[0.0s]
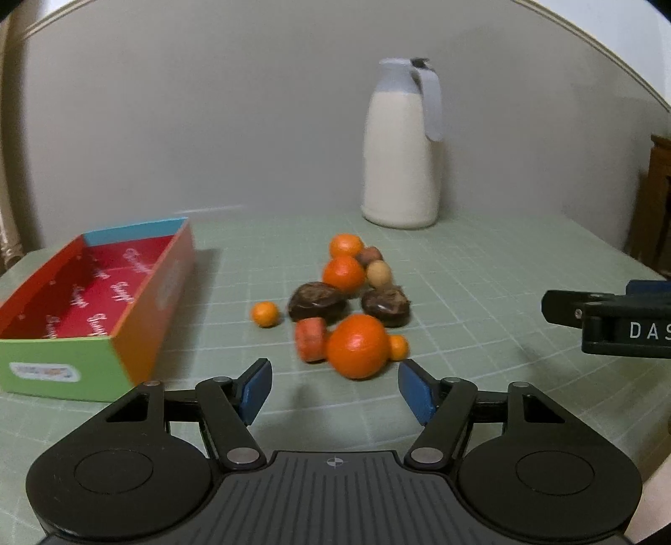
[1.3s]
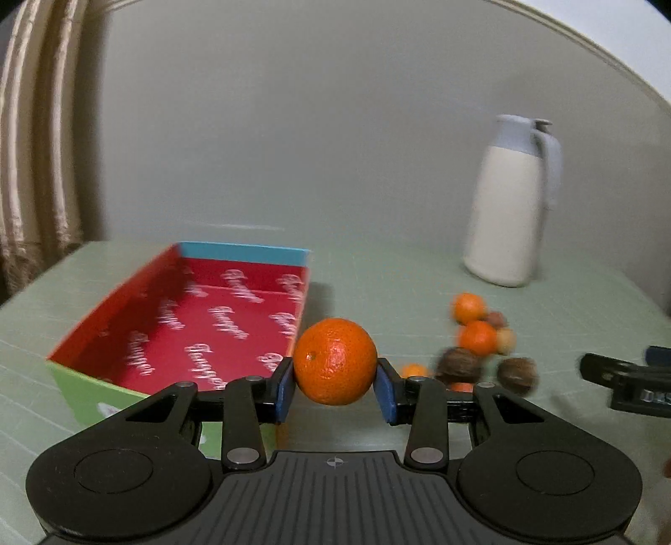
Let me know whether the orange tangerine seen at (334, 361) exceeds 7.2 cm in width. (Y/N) N.
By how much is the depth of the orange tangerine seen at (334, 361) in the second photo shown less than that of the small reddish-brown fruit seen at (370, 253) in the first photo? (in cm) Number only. 20.0
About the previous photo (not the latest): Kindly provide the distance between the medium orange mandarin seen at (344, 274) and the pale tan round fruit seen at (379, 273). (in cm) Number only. 4.1
